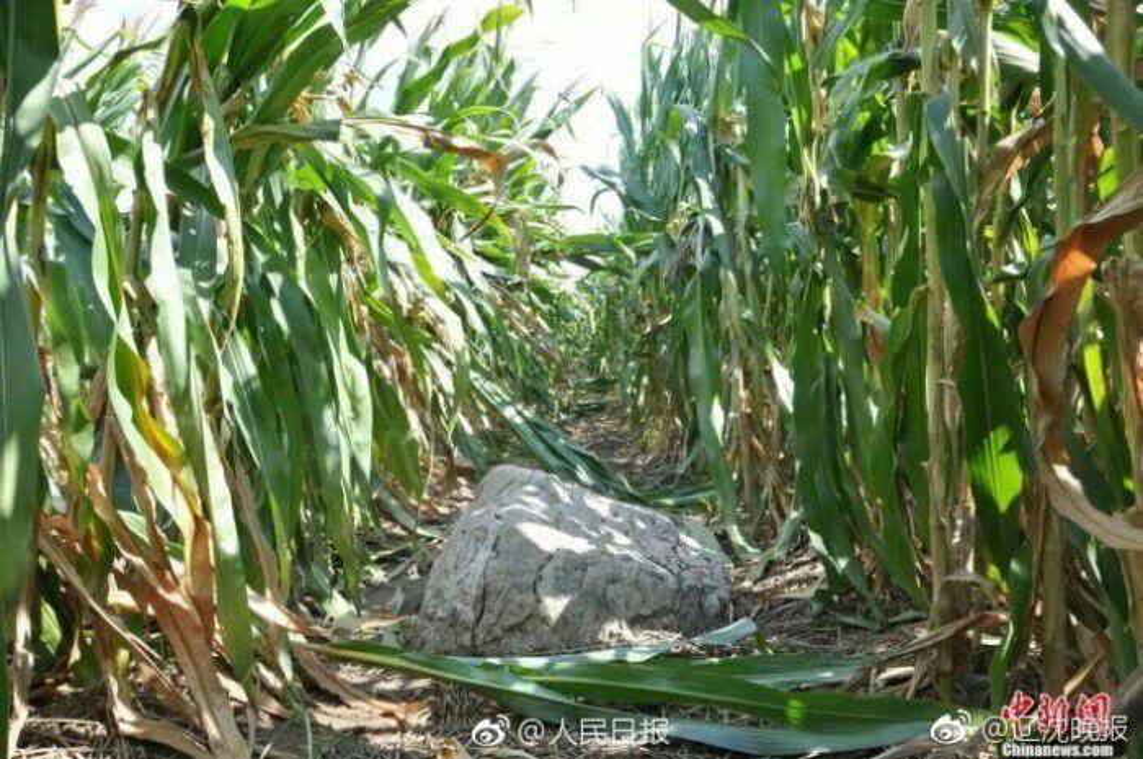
the dry plant stem at [1052, 519] depth - 1.6 m
the green corn leaf at [196, 415] camera depth - 1.6 m
Distance (the green corn leaf at [196, 415], the dry plant stem at [1052, 519]) - 0.9 m
